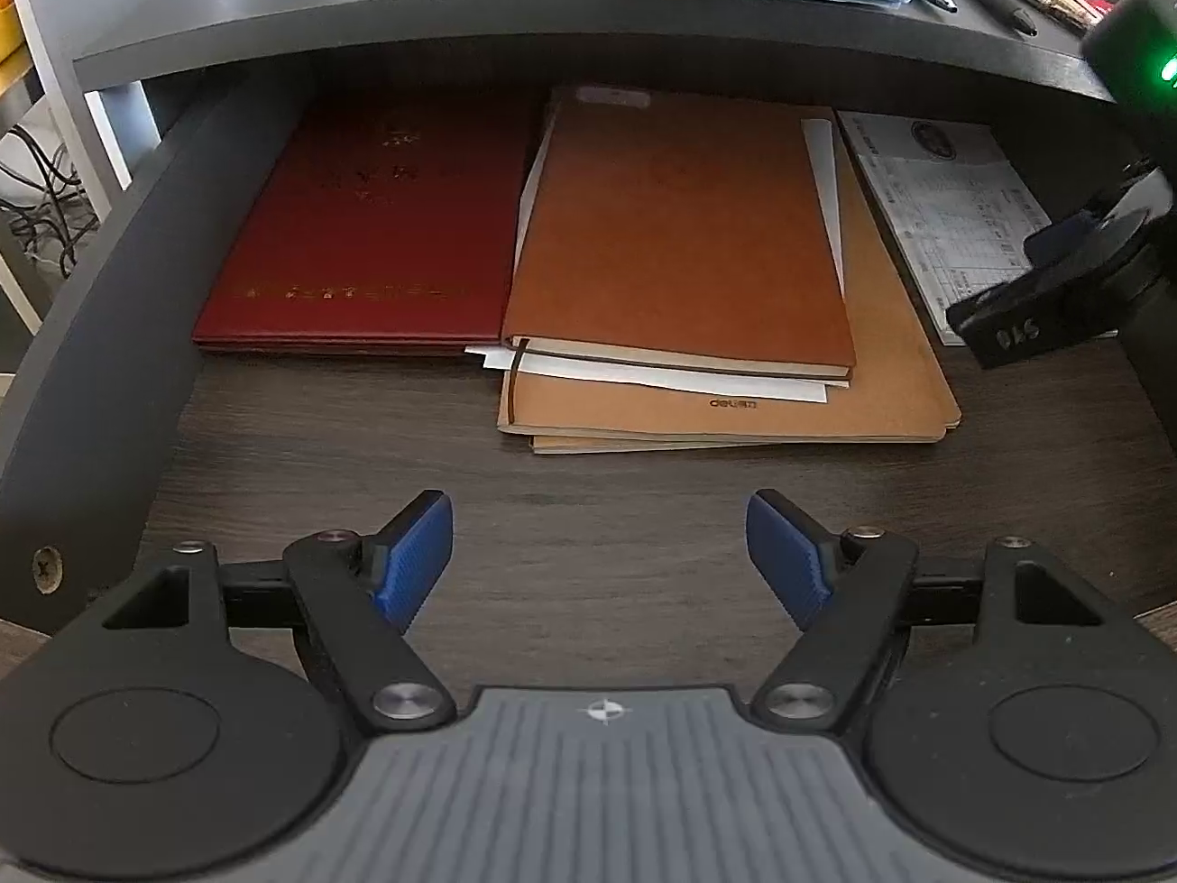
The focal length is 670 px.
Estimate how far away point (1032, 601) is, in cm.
7.8
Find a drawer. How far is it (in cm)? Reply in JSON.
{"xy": [87, 298], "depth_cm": 20.5}
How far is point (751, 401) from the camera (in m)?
0.287
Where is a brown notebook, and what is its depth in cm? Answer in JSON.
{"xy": [674, 234], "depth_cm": 33.5}
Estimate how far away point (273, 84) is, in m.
0.368
